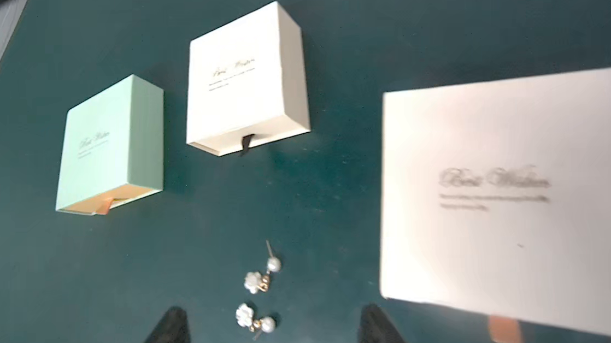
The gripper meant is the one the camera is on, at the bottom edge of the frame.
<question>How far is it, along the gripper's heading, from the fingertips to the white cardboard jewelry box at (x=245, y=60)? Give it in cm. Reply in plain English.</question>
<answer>The remaining forward travel before the fingers are even with the white cardboard jewelry box at (x=245, y=60) is 18.5 cm.</answer>
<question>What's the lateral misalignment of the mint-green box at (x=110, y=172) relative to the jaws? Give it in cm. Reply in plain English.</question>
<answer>The left/right displacement of the mint-green box at (x=110, y=172) relative to the tool tip is 12.1 cm left.</answer>
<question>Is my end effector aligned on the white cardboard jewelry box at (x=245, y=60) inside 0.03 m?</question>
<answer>yes</answer>
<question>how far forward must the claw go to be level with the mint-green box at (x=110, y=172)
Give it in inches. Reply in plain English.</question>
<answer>For the fingertips to be even with the mint-green box at (x=110, y=172), the arm must advance 7.2 in.</answer>
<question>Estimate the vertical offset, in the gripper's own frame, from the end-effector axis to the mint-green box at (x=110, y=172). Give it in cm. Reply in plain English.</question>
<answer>In the end effector's frame, the vertical correction needed to align with the mint-green box at (x=110, y=172) is 7.6 cm down.</answer>
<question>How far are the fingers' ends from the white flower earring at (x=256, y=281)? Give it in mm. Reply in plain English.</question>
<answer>The gap from the gripper tips to the white flower earring at (x=256, y=281) is around 149 mm.</answer>
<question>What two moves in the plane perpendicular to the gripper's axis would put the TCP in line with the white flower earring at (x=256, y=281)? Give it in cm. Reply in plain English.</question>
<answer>In the gripper frame, pointing the fingers straight at the white flower earring at (x=256, y=281) calls for a shift of 0.3 cm left and 10.3 cm down.</answer>
